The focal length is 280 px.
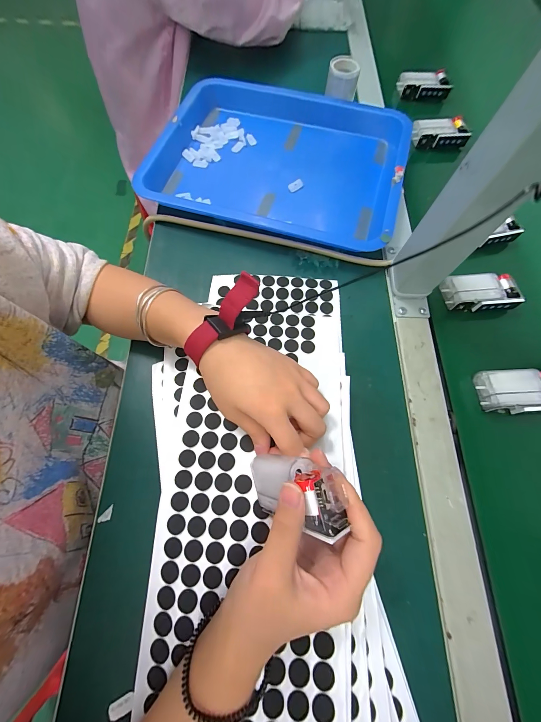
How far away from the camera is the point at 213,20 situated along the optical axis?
427mm

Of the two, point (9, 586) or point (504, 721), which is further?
point (504, 721)

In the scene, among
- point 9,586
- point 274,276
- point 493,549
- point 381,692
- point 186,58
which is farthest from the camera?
point 493,549

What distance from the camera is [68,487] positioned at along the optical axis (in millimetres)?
262

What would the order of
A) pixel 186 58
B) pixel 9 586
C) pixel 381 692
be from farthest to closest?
pixel 186 58
pixel 381 692
pixel 9 586

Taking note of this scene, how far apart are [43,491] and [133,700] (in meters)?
0.171

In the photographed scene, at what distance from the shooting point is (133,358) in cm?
31.0

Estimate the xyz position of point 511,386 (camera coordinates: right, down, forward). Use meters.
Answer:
(0.237, 0.025, 0.285)

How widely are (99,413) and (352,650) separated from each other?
0.311 meters

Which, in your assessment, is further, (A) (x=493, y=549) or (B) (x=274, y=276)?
(A) (x=493, y=549)

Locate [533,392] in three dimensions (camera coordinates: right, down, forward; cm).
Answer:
(25.6, 3.0, 28.3)

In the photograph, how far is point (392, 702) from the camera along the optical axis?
21.3cm

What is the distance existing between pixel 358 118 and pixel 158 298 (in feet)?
1.356

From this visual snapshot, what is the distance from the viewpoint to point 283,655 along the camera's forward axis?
0.675 feet

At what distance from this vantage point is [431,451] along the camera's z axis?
280mm

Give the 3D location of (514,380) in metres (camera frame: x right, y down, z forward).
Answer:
(0.243, 0.019, 0.289)

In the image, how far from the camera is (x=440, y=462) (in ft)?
0.904

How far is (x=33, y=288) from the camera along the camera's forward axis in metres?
0.225

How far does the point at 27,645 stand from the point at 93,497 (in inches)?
4.46

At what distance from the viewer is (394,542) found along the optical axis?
9.87 inches

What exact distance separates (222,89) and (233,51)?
0.391ft

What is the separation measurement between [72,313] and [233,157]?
32.5 cm

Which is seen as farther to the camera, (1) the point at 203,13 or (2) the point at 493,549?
(2) the point at 493,549
